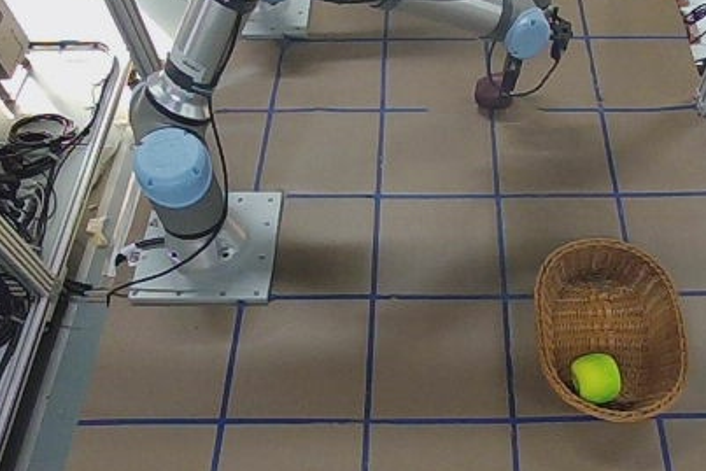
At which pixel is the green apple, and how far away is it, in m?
(596, 377), 0.998 m
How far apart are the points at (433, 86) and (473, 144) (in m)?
0.199
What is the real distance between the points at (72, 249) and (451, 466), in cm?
169.0
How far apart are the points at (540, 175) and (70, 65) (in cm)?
211.1
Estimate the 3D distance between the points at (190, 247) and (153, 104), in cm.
24.2
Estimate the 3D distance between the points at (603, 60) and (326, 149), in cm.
68.1
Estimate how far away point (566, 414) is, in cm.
106.4
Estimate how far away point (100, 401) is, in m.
1.079
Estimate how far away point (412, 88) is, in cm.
145.6
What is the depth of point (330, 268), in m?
1.218
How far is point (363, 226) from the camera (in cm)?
126.2
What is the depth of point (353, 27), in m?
1.566
